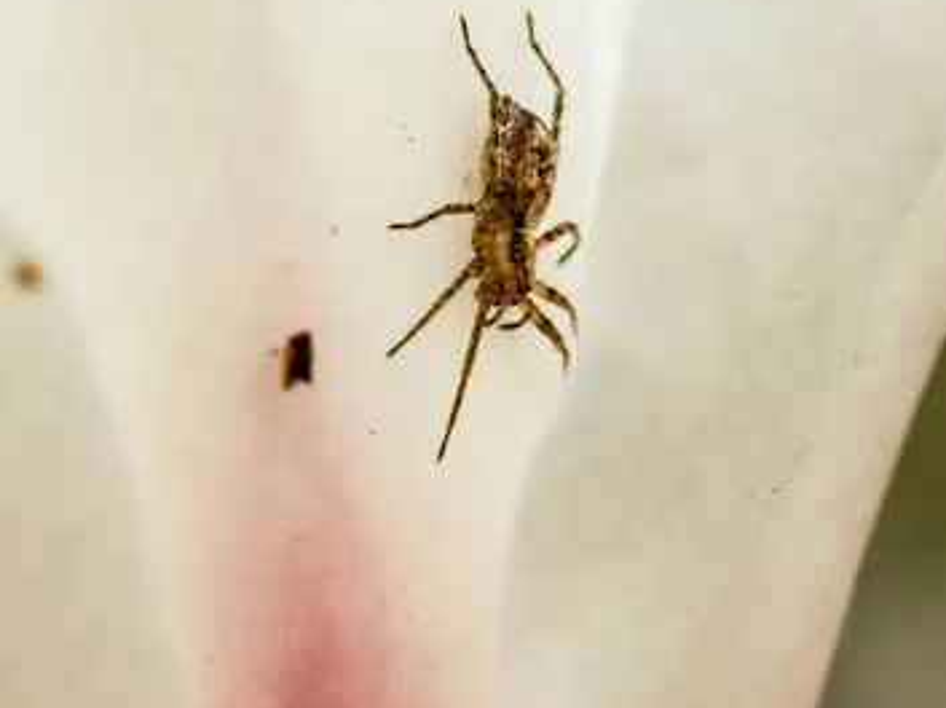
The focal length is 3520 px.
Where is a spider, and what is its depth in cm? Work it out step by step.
Location: (505, 223)
Edge pixels: (440, 459), (531, 14)
Apparent span = sqrt((531 - 440)**2 + (459 - 14)**2) = 454 px
Physical span ~ 1.2 cm
Distance from the camera = focal length * physical span / apparent span = 3520 * 1.2 / 454 = 9.3 cm
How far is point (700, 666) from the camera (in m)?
0.084
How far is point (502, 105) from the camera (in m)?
0.088
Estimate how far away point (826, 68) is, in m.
0.080
